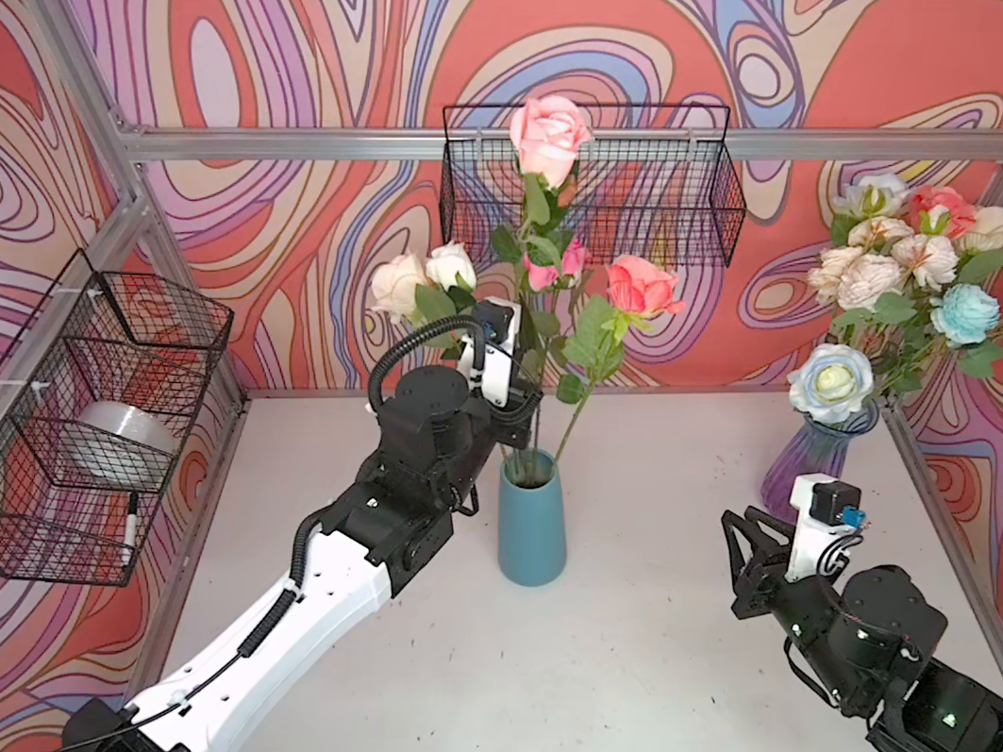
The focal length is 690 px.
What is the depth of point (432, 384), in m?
0.54
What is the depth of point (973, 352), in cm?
82.2
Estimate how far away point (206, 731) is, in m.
0.41
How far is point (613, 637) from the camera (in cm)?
93.9
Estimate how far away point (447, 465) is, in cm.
55.7
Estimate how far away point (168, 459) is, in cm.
73.1
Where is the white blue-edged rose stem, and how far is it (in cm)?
(834, 380), 72.0 cm
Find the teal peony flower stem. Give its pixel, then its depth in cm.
(967, 315), 79.6 cm
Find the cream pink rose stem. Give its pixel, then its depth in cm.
(982, 242), 83.2 cm
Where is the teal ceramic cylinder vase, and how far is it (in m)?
(532, 551), 0.991 m
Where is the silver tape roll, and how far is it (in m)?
(141, 446), 0.716 m
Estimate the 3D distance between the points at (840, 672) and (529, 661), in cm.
45.4
